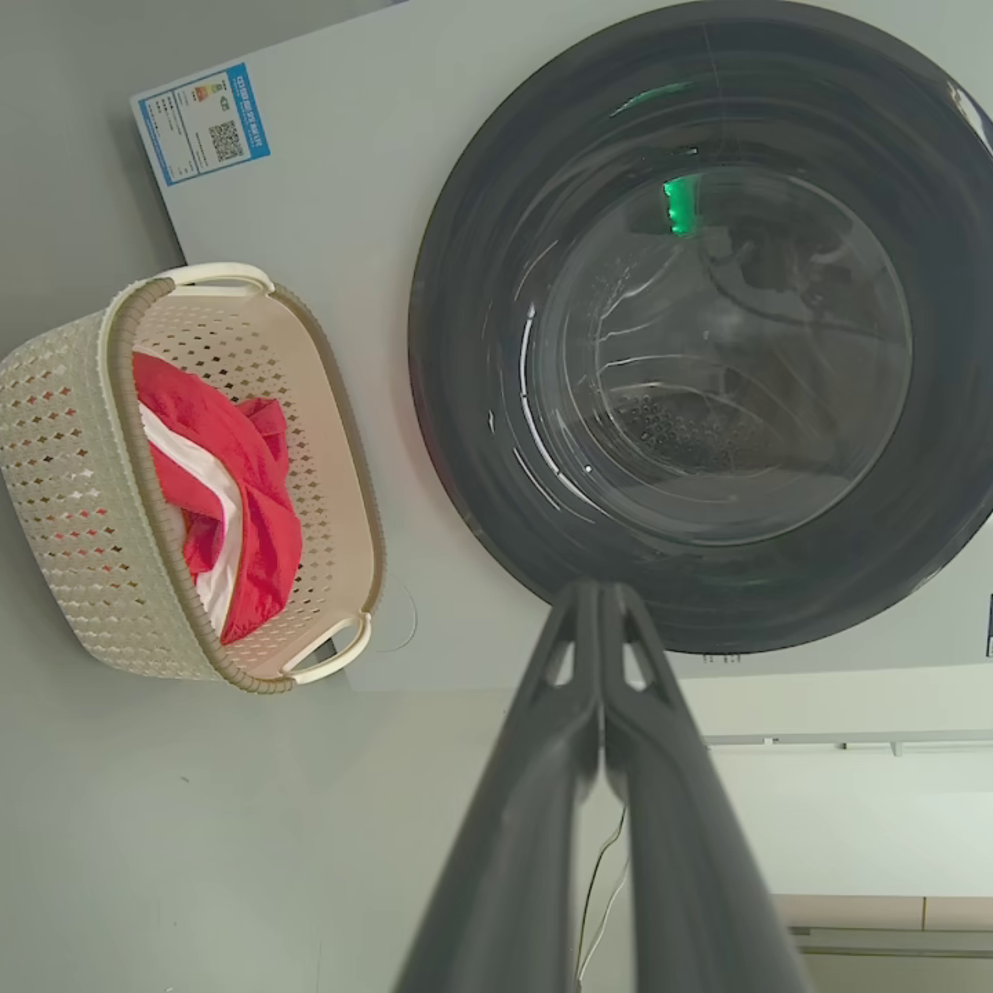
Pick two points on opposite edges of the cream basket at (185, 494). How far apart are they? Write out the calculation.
Actual span ≈ 22.7 cm
Edges: (31, 546), (354, 438)
Apparent span = √((354 - 31)² + (546 - 438)²) = 341 px
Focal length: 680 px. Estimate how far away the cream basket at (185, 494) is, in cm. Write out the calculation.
Distance = focal length · actual span / apparent span = 680 · 22.7 / 341 = 45.3 cm
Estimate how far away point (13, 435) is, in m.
0.389
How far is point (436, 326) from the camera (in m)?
0.495
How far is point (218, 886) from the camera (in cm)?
53.8
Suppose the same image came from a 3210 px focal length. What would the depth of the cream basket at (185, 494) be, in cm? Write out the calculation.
Distance = focal length · actual span / apparent span = 3210 · 22.7 / 341 = 213.7 cm
